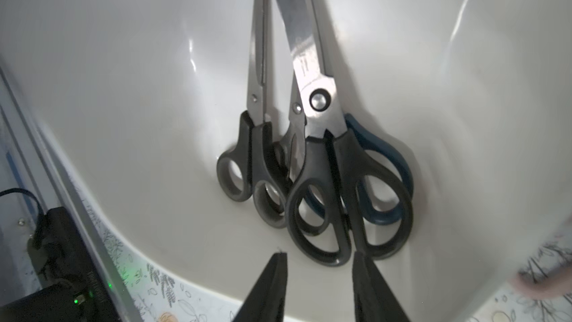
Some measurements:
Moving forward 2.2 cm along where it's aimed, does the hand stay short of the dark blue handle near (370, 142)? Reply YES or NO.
YES
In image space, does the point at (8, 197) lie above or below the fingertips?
above
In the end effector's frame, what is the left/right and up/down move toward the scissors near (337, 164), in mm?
right by 8, up by 24
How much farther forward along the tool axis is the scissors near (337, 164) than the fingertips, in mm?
35
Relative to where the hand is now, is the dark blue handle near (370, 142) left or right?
right
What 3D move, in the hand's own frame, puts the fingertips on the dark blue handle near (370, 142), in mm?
right by 25, up by 34, forward by 39
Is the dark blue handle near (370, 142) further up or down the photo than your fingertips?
up
